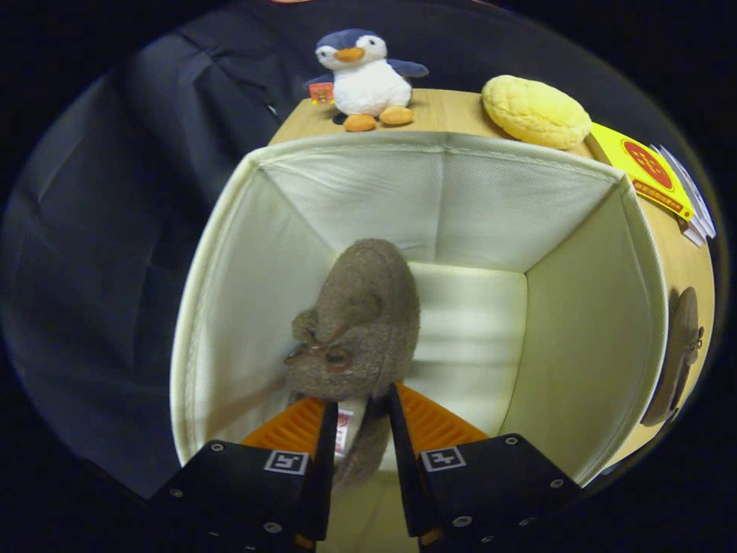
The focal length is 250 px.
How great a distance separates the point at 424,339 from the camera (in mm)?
214

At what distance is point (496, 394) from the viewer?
0.619 ft

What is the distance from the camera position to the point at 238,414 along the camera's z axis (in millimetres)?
111

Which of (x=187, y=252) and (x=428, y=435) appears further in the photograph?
(x=187, y=252)

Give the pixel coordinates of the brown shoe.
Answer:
(361, 323)

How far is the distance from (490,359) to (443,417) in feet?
0.43

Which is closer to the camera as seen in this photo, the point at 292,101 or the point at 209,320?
the point at 209,320

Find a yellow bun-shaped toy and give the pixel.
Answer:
(536, 112)

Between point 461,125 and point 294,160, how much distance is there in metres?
0.34

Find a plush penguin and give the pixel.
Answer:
(365, 77)

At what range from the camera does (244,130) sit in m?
0.58

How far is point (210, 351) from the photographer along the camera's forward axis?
9.8 cm

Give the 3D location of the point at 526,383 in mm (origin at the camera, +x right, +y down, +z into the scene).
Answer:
(134, 101, 163)

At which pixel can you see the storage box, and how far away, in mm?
[223, 307], 106 mm

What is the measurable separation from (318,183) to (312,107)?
43.8 cm

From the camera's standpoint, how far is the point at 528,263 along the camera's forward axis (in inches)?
7.44

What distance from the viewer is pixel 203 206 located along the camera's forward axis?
2.066 feet

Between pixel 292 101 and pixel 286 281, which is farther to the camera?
pixel 292 101

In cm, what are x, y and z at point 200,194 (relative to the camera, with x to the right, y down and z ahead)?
(-50.6, -29.3, 60.7)

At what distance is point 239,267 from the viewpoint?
115 mm

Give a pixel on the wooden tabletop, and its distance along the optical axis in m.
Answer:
(454,112), 0.320 m

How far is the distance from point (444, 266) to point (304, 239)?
0.13 meters
